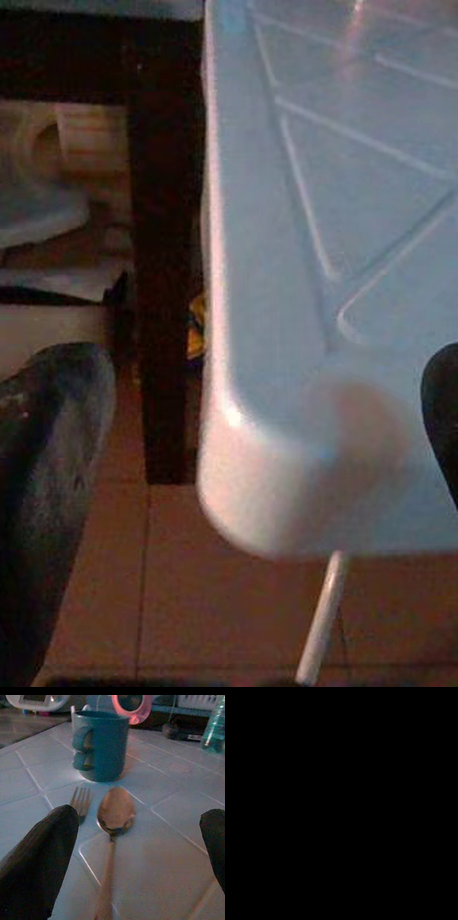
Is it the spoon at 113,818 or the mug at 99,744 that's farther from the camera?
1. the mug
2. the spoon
1. the mug
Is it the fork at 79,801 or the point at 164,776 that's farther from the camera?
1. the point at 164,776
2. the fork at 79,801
1. the point at 164,776
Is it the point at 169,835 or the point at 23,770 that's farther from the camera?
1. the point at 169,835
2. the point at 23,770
2. the point at 23,770
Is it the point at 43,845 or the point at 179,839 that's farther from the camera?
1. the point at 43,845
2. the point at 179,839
2. the point at 179,839
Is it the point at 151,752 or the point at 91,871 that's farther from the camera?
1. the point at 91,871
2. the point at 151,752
2. the point at 151,752
